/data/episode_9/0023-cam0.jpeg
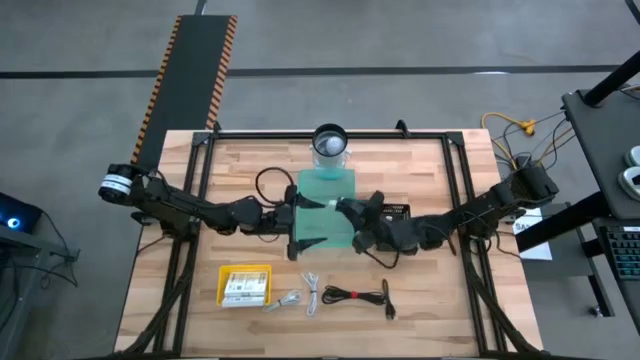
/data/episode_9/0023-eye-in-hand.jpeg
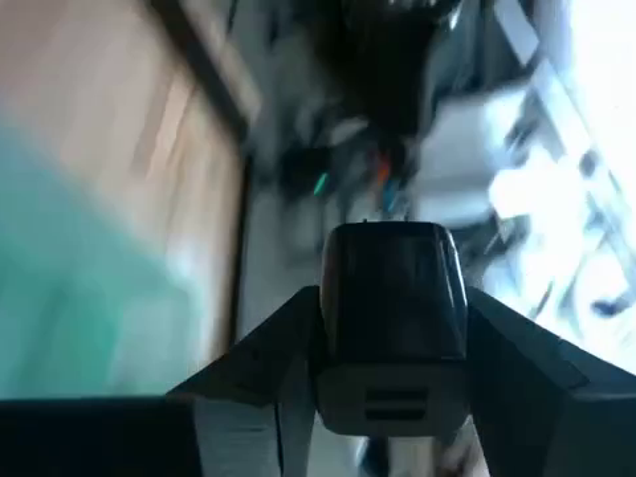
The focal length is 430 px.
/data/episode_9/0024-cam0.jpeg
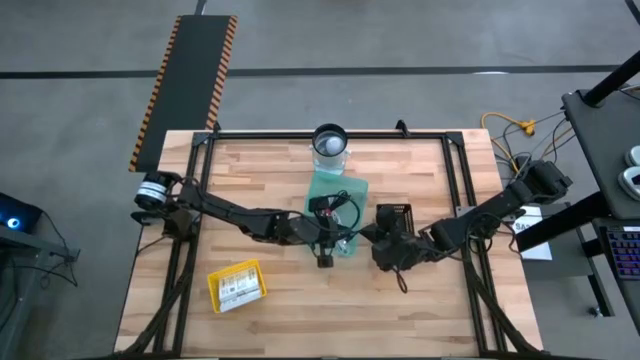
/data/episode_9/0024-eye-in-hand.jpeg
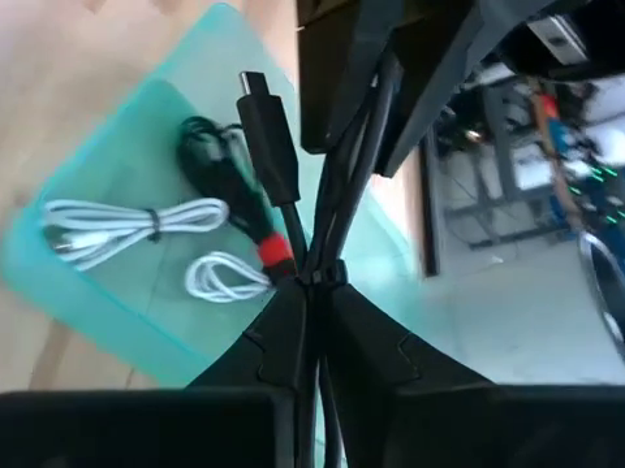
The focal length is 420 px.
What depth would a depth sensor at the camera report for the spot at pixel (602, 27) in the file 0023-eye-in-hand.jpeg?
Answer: approximately 266.1 cm
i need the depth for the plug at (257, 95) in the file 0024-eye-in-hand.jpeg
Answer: approximately 11.8 cm
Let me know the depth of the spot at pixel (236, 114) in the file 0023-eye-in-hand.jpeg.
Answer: approximately 66.7 cm
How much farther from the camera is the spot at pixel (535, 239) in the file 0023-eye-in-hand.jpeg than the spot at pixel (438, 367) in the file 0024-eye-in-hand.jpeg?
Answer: 341.1 cm
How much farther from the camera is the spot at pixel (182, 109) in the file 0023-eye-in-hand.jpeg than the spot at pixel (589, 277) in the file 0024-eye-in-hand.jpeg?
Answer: 25.9 cm
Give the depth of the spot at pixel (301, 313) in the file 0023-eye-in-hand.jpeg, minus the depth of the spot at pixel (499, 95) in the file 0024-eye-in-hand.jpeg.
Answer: -344.7 cm
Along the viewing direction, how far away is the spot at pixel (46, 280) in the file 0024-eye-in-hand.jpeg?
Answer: approximately 15.6 cm
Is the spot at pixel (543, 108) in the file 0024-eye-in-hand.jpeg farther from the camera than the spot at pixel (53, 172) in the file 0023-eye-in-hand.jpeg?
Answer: yes
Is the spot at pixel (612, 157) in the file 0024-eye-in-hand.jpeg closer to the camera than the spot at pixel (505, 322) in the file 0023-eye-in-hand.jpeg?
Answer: no
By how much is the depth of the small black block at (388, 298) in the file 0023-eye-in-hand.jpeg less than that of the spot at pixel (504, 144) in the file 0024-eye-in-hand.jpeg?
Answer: 325.4 cm
